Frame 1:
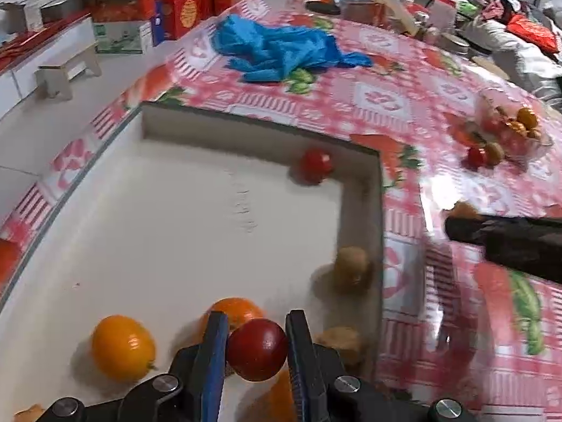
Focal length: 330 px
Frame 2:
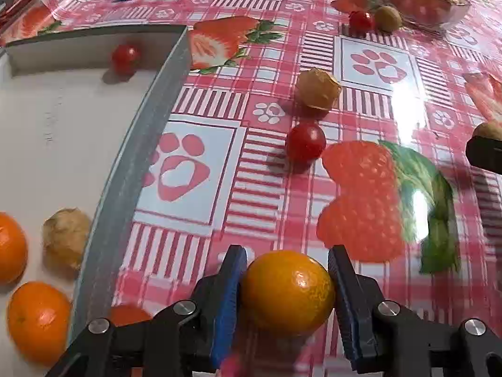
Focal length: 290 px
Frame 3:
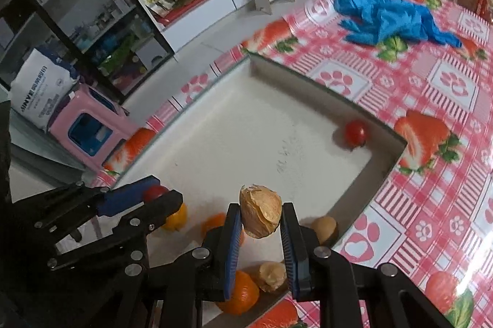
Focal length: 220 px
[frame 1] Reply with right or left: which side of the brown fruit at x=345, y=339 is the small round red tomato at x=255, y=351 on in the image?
left
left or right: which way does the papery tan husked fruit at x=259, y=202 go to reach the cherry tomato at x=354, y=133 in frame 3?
right
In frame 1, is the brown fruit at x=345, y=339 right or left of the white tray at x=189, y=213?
right
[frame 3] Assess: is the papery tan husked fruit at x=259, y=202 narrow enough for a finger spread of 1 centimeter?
nope
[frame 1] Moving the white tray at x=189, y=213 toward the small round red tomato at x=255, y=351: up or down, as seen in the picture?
down
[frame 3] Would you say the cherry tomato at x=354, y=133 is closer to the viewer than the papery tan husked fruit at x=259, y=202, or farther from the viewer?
farther
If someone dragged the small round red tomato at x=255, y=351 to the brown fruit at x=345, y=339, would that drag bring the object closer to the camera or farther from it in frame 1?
farther
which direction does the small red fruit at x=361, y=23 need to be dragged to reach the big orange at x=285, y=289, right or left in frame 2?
left
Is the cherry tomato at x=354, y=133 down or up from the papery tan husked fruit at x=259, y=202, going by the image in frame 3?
up
